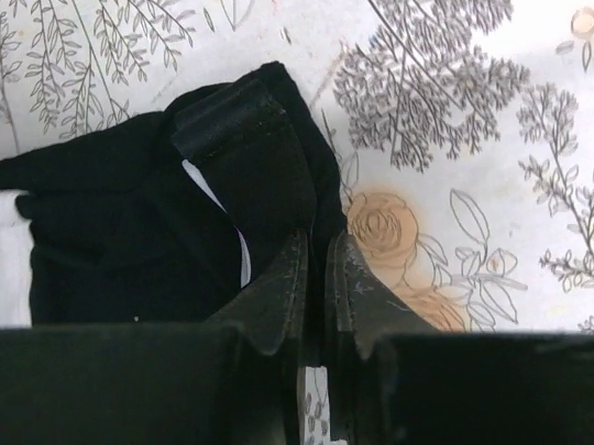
Tell me which way, left or right, the TCP should go for the floral table cover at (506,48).
a. right
b. left
a
How far past the fingertips, in the pointing direction, is the floral table cover?
a. 45 mm
b. 21 mm
c. 31 mm
a
